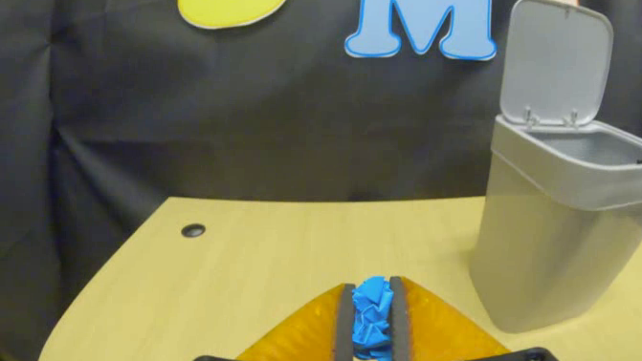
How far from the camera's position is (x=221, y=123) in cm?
69.8

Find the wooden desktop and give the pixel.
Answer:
(253, 257)

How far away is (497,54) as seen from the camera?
1.849 feet

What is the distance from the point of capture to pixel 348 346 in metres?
0.08

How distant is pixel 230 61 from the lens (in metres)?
0.62

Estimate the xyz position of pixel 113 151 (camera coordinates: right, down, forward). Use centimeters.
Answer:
(-63.0, -7.8, 76.3)

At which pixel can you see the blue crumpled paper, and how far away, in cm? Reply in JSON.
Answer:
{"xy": [372, 326], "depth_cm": 10.4}

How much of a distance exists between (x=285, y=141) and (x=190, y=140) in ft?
0.82

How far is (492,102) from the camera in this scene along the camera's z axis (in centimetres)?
62.2

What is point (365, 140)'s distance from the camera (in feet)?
2.30

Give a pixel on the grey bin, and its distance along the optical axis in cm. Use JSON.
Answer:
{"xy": [564, 238], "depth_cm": 24.0}

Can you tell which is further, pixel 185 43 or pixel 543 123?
pixel 185 43

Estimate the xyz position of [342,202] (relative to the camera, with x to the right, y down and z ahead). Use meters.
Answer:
(0.054, 0.067, 0.793)

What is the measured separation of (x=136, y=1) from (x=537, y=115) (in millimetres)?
907

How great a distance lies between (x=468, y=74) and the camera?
1.954 ft

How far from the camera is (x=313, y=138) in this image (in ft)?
2.31

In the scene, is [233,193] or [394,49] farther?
[233,193]

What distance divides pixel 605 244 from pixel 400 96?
53.0 cm

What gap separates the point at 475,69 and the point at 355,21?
299mm

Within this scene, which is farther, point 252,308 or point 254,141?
point 254,141
